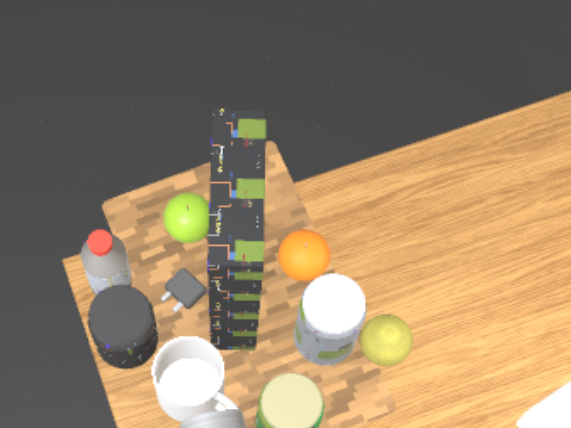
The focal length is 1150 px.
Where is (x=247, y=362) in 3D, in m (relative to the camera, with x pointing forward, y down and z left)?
(1.511, 0.195, 0.050)

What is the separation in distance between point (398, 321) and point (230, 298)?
0.872ft

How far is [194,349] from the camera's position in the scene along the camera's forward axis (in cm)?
146.2

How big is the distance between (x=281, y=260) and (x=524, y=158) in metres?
0.379

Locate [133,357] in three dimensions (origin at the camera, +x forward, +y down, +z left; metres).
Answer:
(1.449, 0.182, 0.193)

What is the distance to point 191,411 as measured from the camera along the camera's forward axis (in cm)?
141.7

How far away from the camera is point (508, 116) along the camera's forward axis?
1.669m

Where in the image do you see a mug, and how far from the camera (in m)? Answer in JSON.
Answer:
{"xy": [189, 379], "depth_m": 1.493}

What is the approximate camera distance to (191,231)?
1.524m

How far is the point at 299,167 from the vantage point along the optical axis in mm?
2401

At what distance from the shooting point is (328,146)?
242.2cm

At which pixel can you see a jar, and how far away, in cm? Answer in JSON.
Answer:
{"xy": [330, 318], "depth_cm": 138.6}

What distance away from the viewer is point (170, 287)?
1.523 meters

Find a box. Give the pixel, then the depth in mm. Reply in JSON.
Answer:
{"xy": [237, 226], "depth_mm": 1234}

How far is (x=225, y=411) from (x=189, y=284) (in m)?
0.532

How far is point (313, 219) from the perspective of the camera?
1594 mm

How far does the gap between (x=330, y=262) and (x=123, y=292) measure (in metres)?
0.304
